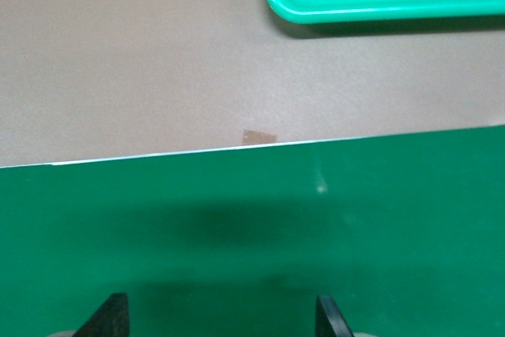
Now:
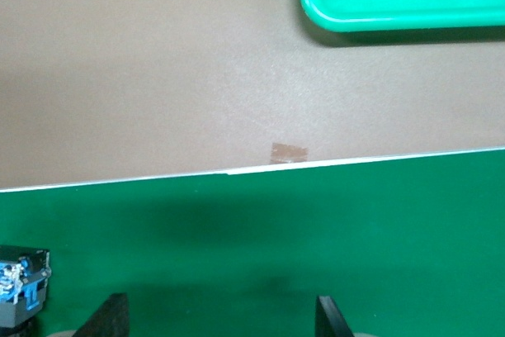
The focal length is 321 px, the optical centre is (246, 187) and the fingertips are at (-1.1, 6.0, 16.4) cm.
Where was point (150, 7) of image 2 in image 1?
[131, 4]
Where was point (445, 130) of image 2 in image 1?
[409, 117]
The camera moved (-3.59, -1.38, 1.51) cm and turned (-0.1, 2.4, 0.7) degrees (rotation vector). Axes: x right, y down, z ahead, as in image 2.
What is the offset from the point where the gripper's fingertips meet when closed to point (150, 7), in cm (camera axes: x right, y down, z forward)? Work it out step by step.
Match in image 1: (131, 4)
Lens distortion: small
Corrected for the turn = (131, 4) rotated by (0.1, -2.4, -0.7) degrees = (113, 2)
Parallax in x = 113 − 150 = -37 px
Pixels from centre = 113 − 246 = -133 px
Depth = (focal length × move right − pixels from centre × move ahead) ÷ parallax = (321 × (-3.59) − (-133) × 1.51) ÷ (-37) = (-1152.39 − (-200.83)) ÷ (-37) = -951.56 ÷ (-37) = 25.7 cm
Right of the camera ≈ -7.7 cm
Down from the camera ≈ -14.6 cm
From the fingertips = (right, down, depth) − fingertips = (-7.7, -14.6, 25.7) − (-1.1, 6.0, 16.4) = (-6.6, -20.6, 9.3) cm
Is that point where the fingertips would close? no
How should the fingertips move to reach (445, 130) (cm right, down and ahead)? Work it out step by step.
Match in image 1: (409, 117)
Lens distortion: small
Corrected for the turn = (409, 117) rotated by (0.1, -2.4, -0.7) degrees = (392, 116)
Parallax in x = 392 − 445 = -53 px
Pixels from centre = 392 − 246 = 146 px
Depth = (focal length × move right − pixels from centre × move ahead) ÷ parallax = (321 × (-3.59) − 146 × 1.51) ÷ (-53) = (-1152.39 − 220.46) ÷ (-53) = -1372.85 ÷ (-53) = 25.9 cm
Right of the camera ≈ 16.3 cm
Down from the camera ≈ -4.6 cm
From the fingertips = (right, down, depth) − fingertips = (16.3, -4.6, 25.9) − (-1.1, 6.0, 16.4) = (17.4, -10.6, 9.5) cm
Is that point where the fingertips would close? no
